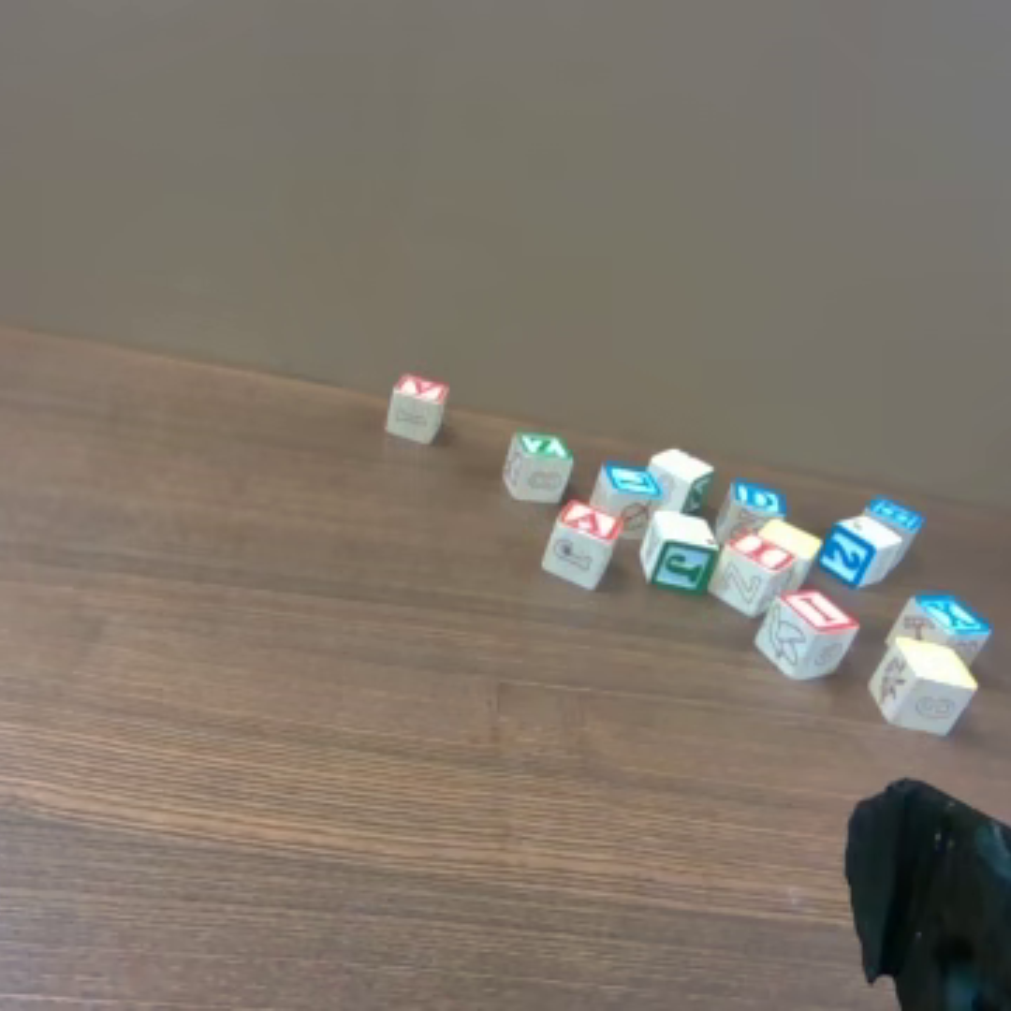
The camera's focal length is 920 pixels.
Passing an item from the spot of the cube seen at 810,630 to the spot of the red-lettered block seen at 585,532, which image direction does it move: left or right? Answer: Left.
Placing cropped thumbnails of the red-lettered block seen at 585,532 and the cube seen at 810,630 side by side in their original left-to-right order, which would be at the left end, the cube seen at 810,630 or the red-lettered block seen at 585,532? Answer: The red-lettered block.
